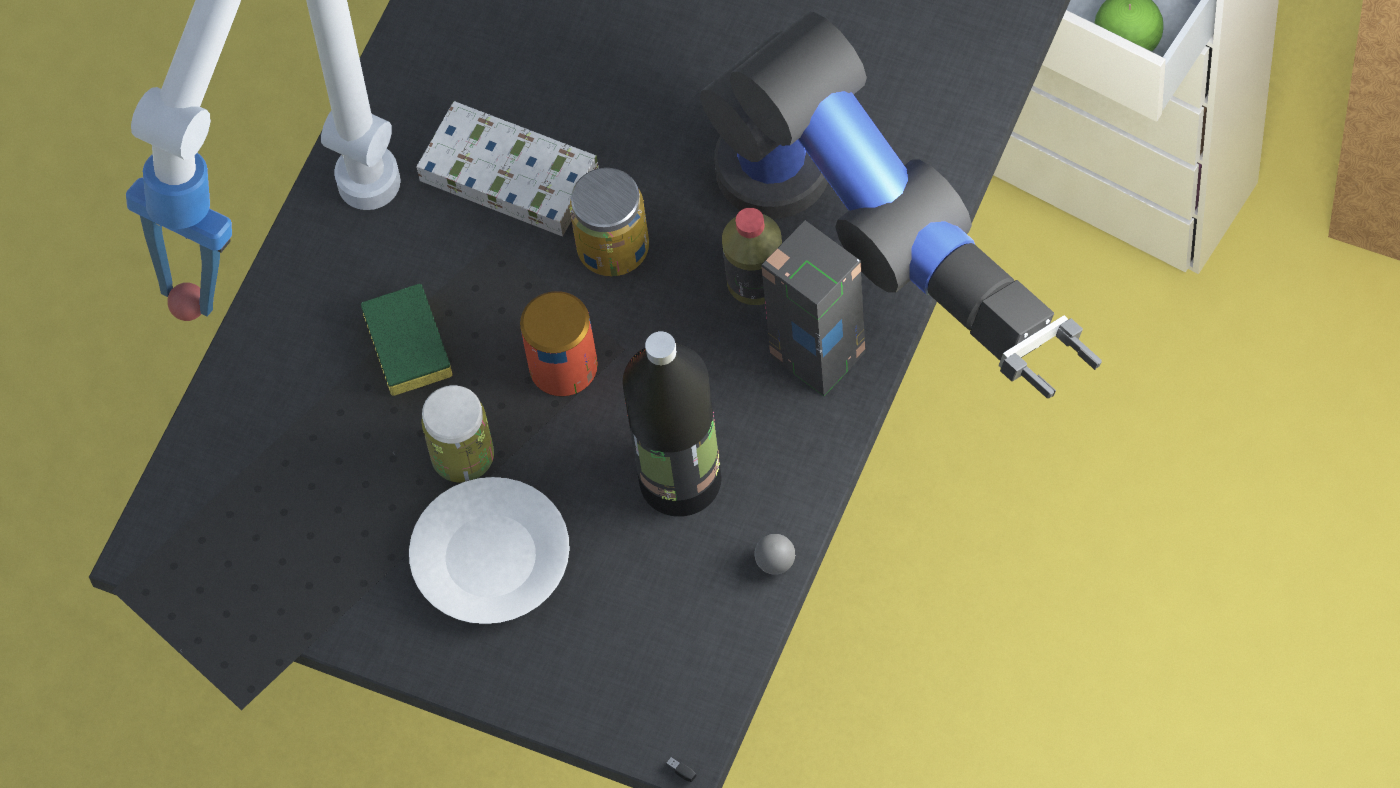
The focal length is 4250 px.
the camera and the bottle at pixel (x=748, y=253) less than 2m apart? True or false?
False

the camera and the plate at pixel (x=489, y=550) less than 7m apart? True or false?
True

the camera and the jar at pixel (x=609, y=222) less than 6m apart? True or false?
True

the camera and the surface at (x=835, y=340) less than 3m apart? True or false?
False

the camera and the surface at (x=584, y=154) less than 3m apart? True or false?
False

the camera and the surface at (x=787, y=332) less than 3m apart? True or false?
False

